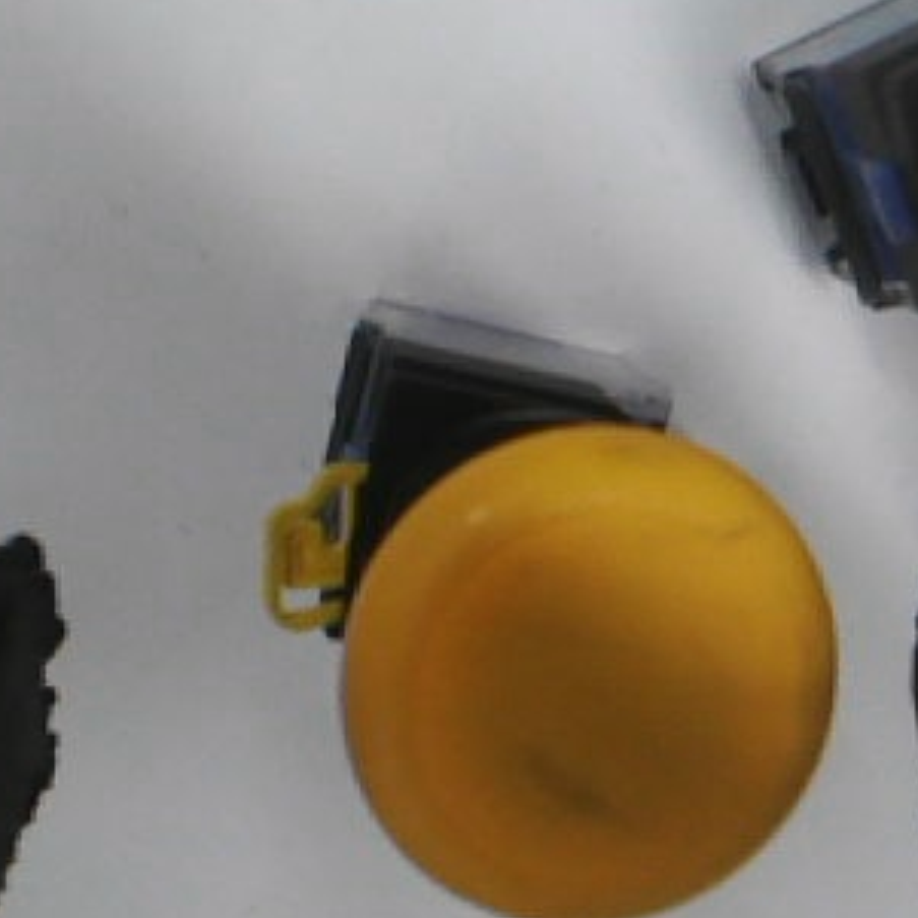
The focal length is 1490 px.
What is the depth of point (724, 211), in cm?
18.3
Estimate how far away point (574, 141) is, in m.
0.179
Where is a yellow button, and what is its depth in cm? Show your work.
Location: (593, 629)
Edges: (346, 674), (834, 674)
Size in pixels = 834 - 346 = 488 px
True size ≈ 3.7 cm
Distance = focal length × true size / size in pixels = 1490 × 3.7 / 488 = 11.3 cm
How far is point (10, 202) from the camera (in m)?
0.170
